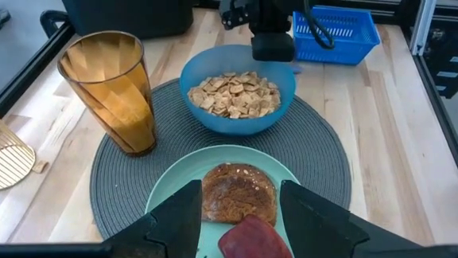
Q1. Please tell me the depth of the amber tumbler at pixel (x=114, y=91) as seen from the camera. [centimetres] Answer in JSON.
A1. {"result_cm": 26.6}

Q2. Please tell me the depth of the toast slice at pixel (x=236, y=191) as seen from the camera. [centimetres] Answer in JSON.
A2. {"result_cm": 32.4}

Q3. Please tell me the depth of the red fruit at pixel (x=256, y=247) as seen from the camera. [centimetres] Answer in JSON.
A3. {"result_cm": 25.9}

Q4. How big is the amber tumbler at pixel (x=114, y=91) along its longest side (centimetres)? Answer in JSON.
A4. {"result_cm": 13.5}

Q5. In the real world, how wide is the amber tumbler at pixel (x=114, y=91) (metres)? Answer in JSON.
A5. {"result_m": 0.078}

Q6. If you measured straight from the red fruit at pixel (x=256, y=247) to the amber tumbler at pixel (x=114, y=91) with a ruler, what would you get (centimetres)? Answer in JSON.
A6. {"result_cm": 21.5}

